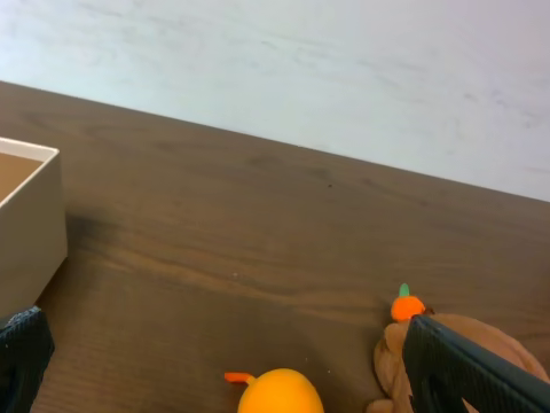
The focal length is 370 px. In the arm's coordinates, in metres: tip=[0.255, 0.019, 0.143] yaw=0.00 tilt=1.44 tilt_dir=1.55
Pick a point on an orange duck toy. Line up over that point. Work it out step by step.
Orange duck toy: pixel (281, 394)
Spot straight below the gripper: below the picture
Gap right in the picture ≈ 0.046 m
Gap up in the picture ≈ 0.055 m
Picture right, in the arm's axes = (cos(yaw), sin(yaw)) = (cos(0.00), sin(0.00)) = (1.000, 0.000)
Picture up, in the arm's axes = (-sin(yaw), cos(yaw)) = (0.000, 1.000)
Move = gap right · picture right + gap up · picture up = 0.046 · (1.000, 0.000) + 0.055 · (0.000, 1.000) = (0.046, 0.055) m
Target = tip + move = (0.255, 0.019) + (0.046, 0.055) = (0.301, 0.074) m
Length of the move = √(0.046² + 0.055²) = 0.072 m
Lined up already (within 0.02 m)? 0.072 ≥ 0.02, so no
